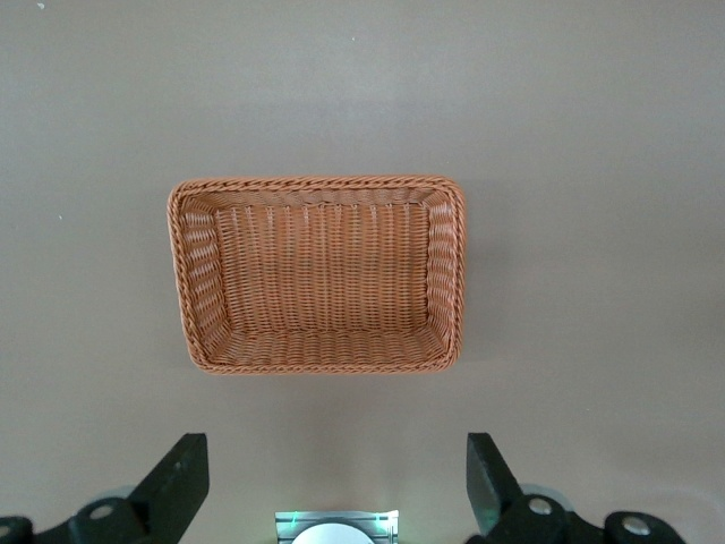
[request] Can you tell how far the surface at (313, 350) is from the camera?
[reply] 57.6 cm
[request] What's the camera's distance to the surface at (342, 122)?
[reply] 53.3 cm
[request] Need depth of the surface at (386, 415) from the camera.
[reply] 63.6 cm
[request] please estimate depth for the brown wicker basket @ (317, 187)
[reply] 49.9 cm
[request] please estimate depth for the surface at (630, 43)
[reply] 50.7 cm
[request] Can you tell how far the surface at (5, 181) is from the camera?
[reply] 55.2 cm
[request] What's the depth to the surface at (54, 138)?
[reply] 53.8 cm
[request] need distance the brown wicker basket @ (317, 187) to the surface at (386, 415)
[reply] 34.2 cm
